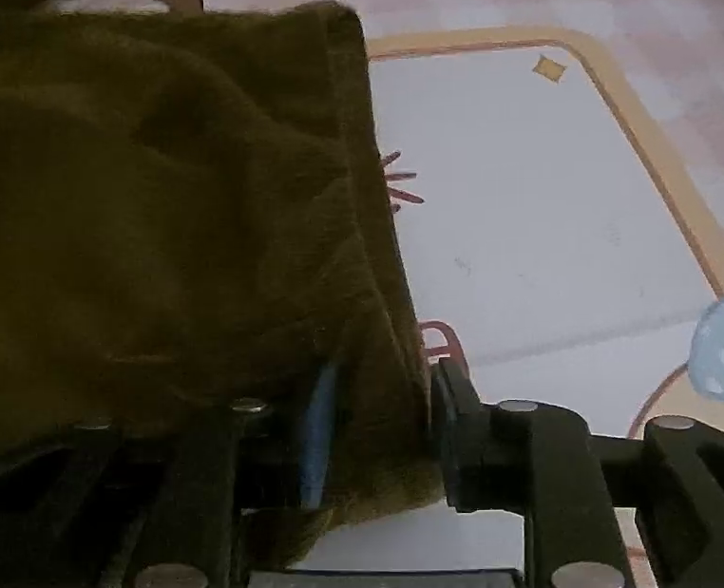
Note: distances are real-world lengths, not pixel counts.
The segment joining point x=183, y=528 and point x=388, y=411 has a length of 8 cm.
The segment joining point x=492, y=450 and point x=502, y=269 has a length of 11 cm.
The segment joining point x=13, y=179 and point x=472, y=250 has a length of 14 cm.
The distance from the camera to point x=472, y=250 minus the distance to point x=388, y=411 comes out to 6 cm.
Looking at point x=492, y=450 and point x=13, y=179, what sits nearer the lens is point x=492, y=450.
